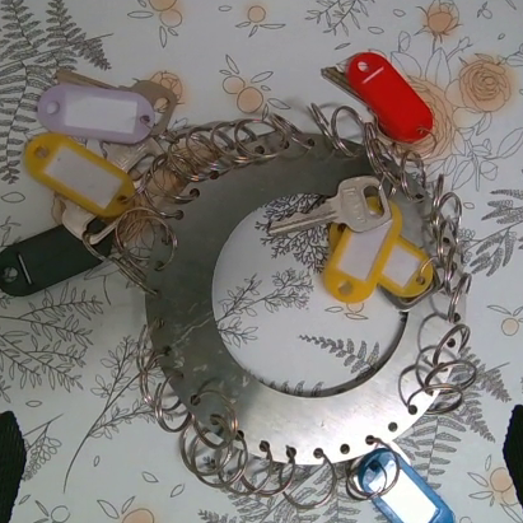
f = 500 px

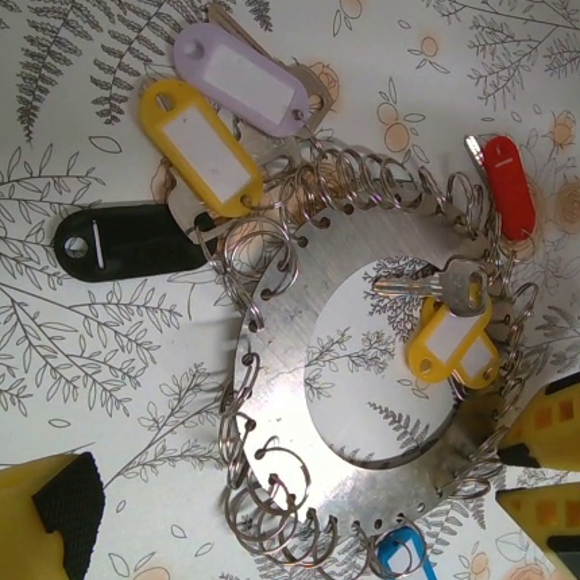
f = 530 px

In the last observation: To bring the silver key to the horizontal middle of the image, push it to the left.
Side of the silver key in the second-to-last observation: right.
